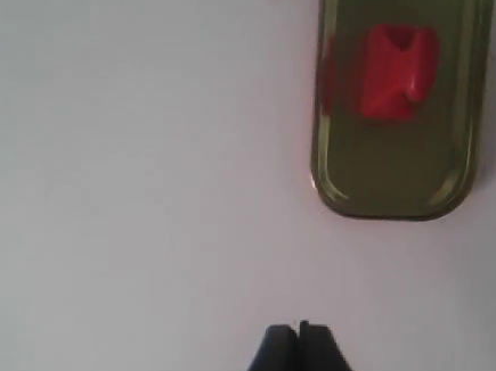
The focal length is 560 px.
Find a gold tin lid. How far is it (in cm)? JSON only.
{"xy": [393, 168], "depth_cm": 28.3}
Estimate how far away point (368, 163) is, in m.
0.280
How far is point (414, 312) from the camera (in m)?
0.297
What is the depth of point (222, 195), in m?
0.272
